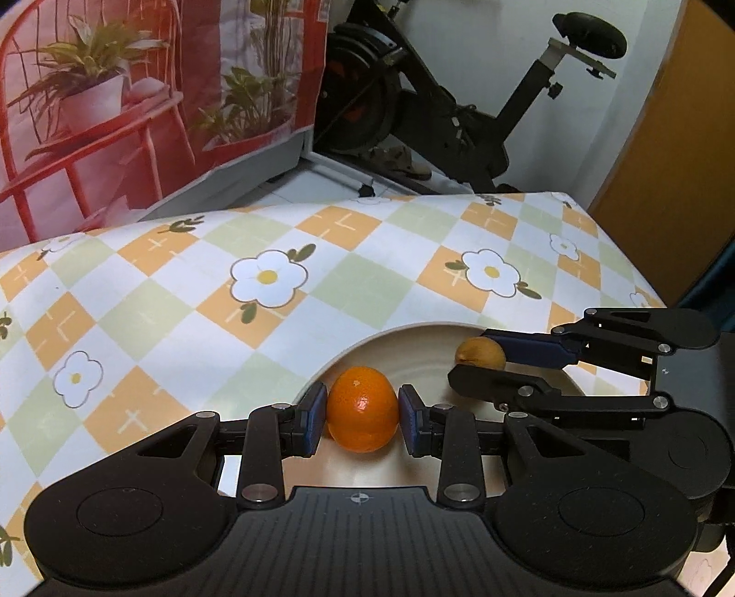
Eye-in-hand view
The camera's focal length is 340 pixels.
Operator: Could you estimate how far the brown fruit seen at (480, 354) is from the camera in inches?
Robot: 6.8
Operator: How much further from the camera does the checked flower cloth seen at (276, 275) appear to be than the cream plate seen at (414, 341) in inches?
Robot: 1.9
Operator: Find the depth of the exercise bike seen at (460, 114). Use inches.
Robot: 29.9
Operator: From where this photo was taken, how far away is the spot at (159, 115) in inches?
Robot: 22.2
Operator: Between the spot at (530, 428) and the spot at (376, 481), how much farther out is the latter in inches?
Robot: 2.9
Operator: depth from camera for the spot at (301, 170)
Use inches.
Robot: 47.2
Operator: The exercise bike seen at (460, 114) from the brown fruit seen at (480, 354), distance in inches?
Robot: 32.1
